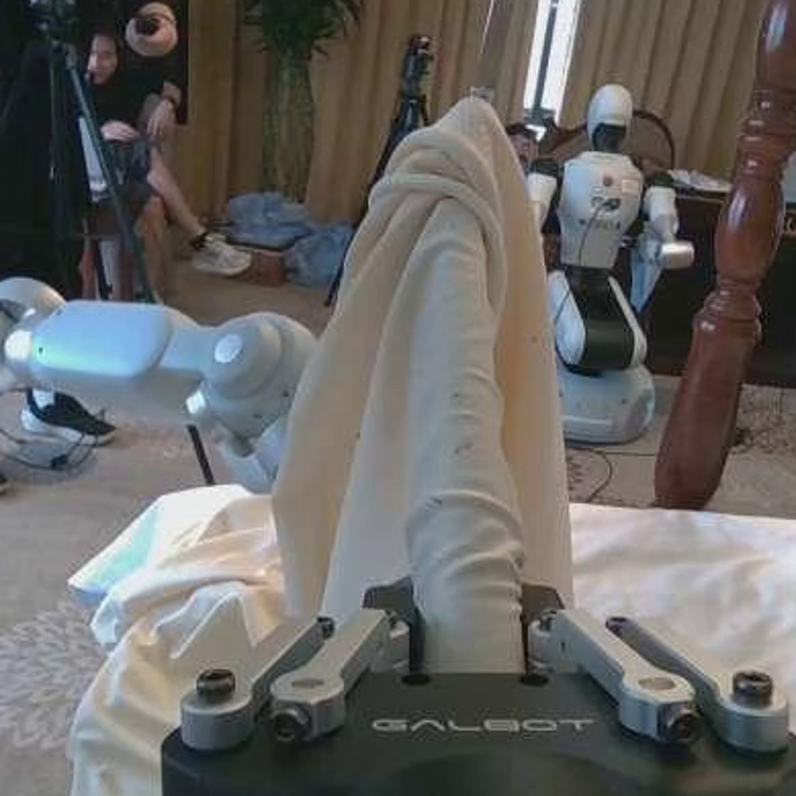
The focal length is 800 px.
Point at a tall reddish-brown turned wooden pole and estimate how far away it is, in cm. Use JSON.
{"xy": [700, 424], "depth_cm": 111.8}
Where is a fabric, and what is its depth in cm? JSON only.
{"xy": [674, 3], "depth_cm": 485.6}
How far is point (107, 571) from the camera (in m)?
0.865
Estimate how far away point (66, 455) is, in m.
2.137
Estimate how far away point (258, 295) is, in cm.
399.6
